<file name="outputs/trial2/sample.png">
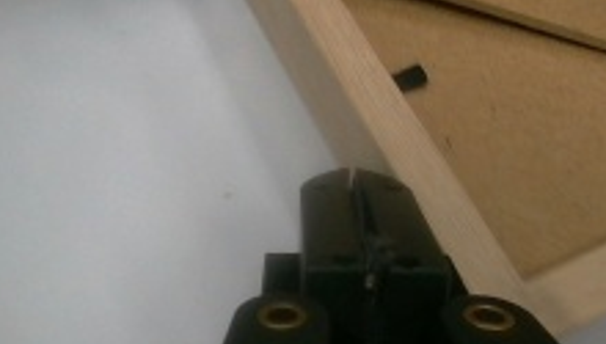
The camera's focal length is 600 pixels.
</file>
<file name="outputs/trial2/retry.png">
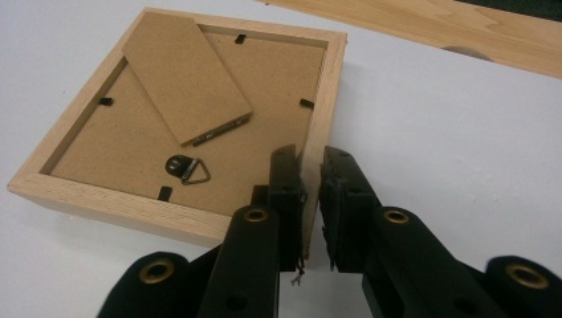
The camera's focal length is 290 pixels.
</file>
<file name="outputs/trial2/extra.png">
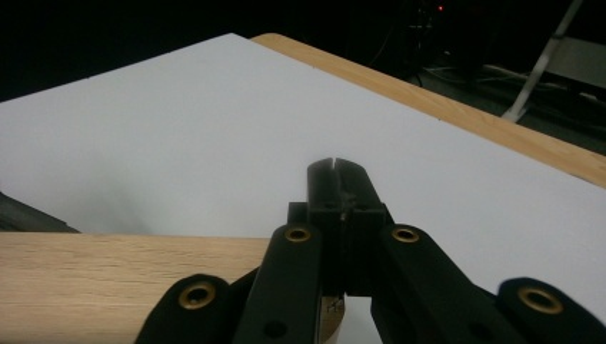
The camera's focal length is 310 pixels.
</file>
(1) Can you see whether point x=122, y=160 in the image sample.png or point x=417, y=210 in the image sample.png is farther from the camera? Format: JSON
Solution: {"answer": "point x=122, y=160 in the image sample.png"}
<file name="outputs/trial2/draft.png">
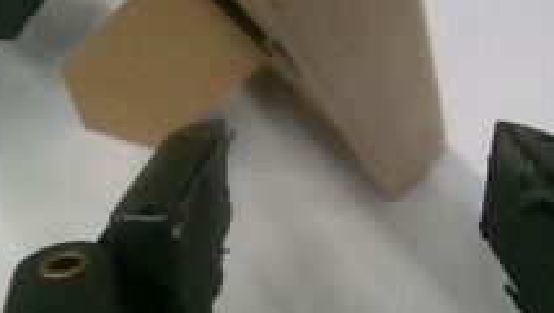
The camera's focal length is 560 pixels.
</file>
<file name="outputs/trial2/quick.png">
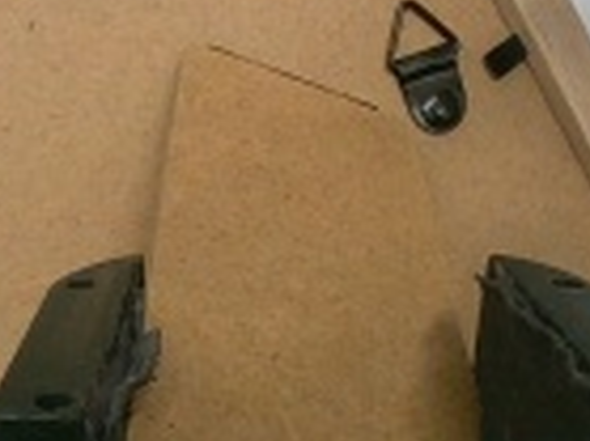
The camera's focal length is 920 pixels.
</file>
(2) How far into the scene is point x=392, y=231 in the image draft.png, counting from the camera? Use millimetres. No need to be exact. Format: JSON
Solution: {"answer_mm": 177}
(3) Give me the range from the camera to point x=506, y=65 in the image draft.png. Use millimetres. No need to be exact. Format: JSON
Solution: {"answer_mm": 215}
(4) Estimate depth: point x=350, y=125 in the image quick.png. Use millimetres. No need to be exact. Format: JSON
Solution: {"answer_mm": 121}
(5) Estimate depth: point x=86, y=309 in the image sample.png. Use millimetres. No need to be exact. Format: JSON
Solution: {"answer_mm": 116}
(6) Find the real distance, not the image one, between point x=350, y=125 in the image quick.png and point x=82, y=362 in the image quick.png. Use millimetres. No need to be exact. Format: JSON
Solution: {"answer_mm": 58}
